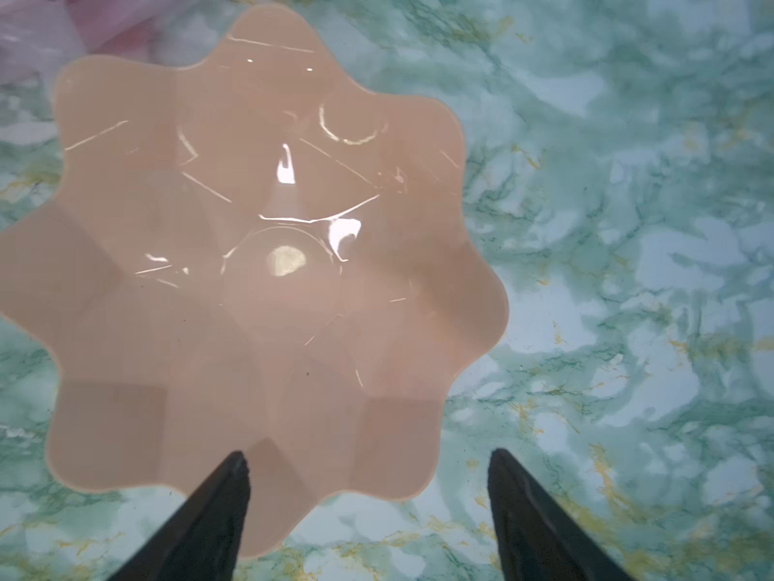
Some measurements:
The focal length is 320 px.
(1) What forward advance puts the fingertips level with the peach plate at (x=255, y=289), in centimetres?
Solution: About 12.7 cm
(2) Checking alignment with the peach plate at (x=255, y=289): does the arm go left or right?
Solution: Left
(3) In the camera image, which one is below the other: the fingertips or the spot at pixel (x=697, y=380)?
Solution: The fingertips
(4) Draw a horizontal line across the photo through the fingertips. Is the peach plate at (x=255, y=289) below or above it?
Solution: Above
